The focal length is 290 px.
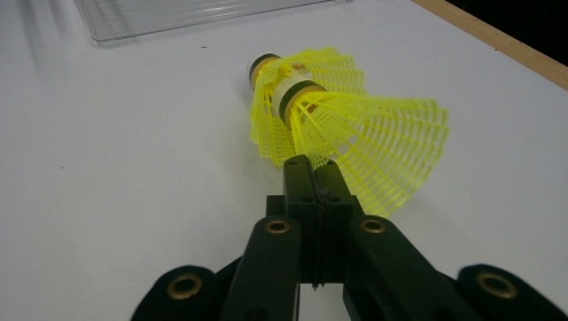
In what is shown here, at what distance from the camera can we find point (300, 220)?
0.078m

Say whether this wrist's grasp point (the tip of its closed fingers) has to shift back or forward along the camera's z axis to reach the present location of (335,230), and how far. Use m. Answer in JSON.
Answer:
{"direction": "back", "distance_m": 0.035}

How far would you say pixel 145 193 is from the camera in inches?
5.72

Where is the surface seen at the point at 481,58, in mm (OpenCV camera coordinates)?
(179, -93, 261)

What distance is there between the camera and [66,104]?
0.175 metres

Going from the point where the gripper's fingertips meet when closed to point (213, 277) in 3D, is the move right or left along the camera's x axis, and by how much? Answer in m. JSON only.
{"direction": "left", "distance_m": 0.023}

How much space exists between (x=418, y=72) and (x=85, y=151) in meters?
0.241

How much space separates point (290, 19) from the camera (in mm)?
268

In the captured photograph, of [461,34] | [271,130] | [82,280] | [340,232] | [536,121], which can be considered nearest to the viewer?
[340,232]

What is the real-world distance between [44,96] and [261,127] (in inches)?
5.37

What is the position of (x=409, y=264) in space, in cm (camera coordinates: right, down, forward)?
(2.5, 2.1, 5.8)

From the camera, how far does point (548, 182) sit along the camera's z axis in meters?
0.179

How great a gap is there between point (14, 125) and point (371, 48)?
0.256 metres

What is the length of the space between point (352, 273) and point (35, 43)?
0.262 metres

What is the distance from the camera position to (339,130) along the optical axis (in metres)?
0.129

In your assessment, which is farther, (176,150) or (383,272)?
(176,150)

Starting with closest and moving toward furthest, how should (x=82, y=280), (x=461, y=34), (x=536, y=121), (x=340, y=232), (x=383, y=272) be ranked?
(x=383, y=272), (x=340, y=232), (x=82, y=280), (x=536, y=121), (x=461, y=34)

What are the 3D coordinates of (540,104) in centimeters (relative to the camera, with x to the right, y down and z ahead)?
(20.1, -4.4, 22.7)

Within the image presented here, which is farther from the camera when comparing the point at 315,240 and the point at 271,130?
the point at 271,130

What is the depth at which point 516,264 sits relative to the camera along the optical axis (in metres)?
0.143

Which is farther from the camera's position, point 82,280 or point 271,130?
point 271,130

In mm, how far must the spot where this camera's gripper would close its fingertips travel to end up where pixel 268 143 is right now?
56

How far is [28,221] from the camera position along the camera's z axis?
0.131 m

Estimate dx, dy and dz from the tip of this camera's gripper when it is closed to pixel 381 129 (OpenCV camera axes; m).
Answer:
(0.038, -0.022, 0.026)

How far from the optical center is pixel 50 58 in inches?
7.86

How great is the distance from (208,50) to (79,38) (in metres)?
0.096

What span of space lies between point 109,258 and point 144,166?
5.0 cm
